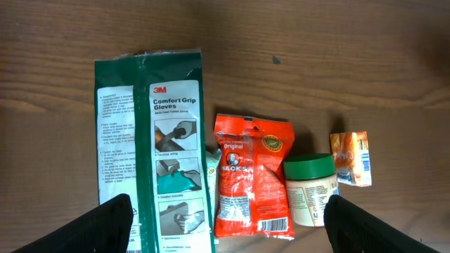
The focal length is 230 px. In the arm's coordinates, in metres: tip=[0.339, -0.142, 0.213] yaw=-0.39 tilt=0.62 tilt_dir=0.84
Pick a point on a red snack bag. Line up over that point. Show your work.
Red snack bag: at (255, 140)
Going straight down, the gripper lands at: (190, 173)
Offset right in the image ≈ 0.086 m
Offset up in the image ≈ 0.042 m
Image right, in the arm's axes = (cos(yaw), sin(yaw)) = (cos(-0.39), sin(-0.39)) = (0.925, -0.380)
Image up, in the arm's axes = (-sin(yaw), cos(yaw)) = (0.380, 0.925)
Move = offset right * image right + offset up * image up = 0.086 * (0.925, -0.380) + 0.042 * (0.380, 0.925) = (0.096, 0.006) m
New position = tip + move = (0.339, -0.142) + (0.096, 0.006) = (0.435, -0.136) m
Length of the move = sqrt(0.096^2 + 0.006^2) = 0.096 m
Already lined up (within 0.02 m)? 0.096 >= 0.02, so no
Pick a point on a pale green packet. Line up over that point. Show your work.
Pale green packet: at (213, 158)
Going straight down, the gripper lands at: (190, 173)
Offset right in the image ≈ 0.031 m
Offset up in the image ≈ 0.017 m
Image right, in the arm's axes = (cos(yaw), sin(yaw)) = (cos(-0.39), sin(-0.39)) = (0.925, -0.380)
Image up, in the arm's axes = (-sin(yaw), cos(yaw)) = (0.380, 0.925)
Move = offset right * image right + offset up * image up = 0.031 * (0.925, -0.380) + 0.017 * (0.380, 0.925) = (0.035, 0.004) m
New position = tip + move = (0.339, -0.142) + (0.035, 0.004) = (0.374, -0.138) m
Length of the move = sqrt(0.035^2 + 0.004^2) = 0.035 m
Already lined up (within 0.02 m)? 0.035 >= 0.02, so no
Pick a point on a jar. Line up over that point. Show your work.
Jar: at (310, 171)
Going straight down, the gripper lands at: (190, 173)
Offset right in the image ≈ 0.145 m
Offset up in the image ≈ 0.002 m
Image right, in the arm's axes = (cos(yaw), sin(yaw)) = (cos(-0.39), sin(-0.39)) = (0.925, -0.380)
Image up, in the arm's axes = (-sin(yaw), cos(yaw)) = (0.380, 0.925)
Move = offset right * image right + offset up * image up = 0.145 * (0.925, -0.380) + 0.002 * (0.380, 0.925) = (0.135, -0.053) m
New position = tip + move = (0.339, -0.142) + (0.135, -0.053) = (0.474, -0.195) m
Length of the move = sqrt(0.135^2 + (-0.053)^2) = 0.145 m
Already lined up (within 0.02 m)? 0.145 >= 0.02, so no
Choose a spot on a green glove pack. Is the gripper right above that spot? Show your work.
Green glove pack: at (149, 83)
Going straight down, the gripper lands at: (190, 173)
Offset right in the image ≈ -0.052 m
Offset up in the image ≈ 0.107 m
Image right, in the arm's axes = (cos(yaw), sin(yaw)) = (cos(-0.39), sin(-0.39)) = (0.925, -0.380)
Image up, in the arm's axes = (-sin(yaw), cos(yaw)) = (0.380, 0.925)
Move = offset right * image right + offset up * image up = -0.052 * (0.925, -0.380) + 0.107 * (0.380, 0.925) = (-0.007, 0.119) m
New position = tip + move = (0.339, -0.142) + (-0.007, 0.119) = (0.332, -0.023) m
Length of the move = sqrt((-0.007)^2 + 0.119^2) = 0.119 m
Lined up (within 0.02 m)? 0.119 >= 0.02, so no
